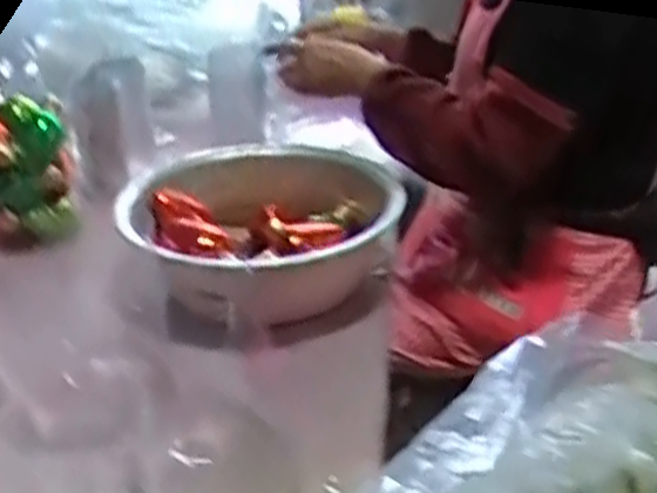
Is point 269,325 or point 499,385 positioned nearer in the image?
point 499,385

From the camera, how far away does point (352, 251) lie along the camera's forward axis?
2.706ft

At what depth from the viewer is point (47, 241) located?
1.027 meters

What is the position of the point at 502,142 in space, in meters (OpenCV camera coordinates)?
(0.181, -0.108, 0.930)

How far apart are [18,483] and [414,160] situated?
0.552 metres

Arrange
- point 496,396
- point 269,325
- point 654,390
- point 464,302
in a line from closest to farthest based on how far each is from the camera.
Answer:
1. point 496,396
2. point 654,390
3. point 269,325
4. point 464,302

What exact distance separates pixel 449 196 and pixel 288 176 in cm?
21.2

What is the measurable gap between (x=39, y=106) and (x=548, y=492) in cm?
70.1

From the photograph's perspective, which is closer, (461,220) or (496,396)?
(496,396)

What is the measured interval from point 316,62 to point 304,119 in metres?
0.495

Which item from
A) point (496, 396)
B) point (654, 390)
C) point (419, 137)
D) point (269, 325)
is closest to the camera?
point (496, 396)

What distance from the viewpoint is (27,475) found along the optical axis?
686mm

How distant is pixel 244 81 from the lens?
1.170m

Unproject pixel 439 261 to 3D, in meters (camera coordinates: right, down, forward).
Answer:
(0.133, 0.018, 1.075)

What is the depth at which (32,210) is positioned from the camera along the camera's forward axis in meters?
1.011

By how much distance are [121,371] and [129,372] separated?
0.42 inches

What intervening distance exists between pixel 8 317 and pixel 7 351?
30 millimetres

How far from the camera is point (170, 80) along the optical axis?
62.54 inches

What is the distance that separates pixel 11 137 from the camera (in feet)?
3.278

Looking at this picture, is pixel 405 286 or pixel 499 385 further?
pixel 405 286

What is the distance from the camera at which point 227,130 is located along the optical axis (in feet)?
4.005

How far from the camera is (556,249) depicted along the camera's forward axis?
1062mm

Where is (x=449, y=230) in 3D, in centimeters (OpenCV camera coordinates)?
(15.7, -2.0, 115.3)
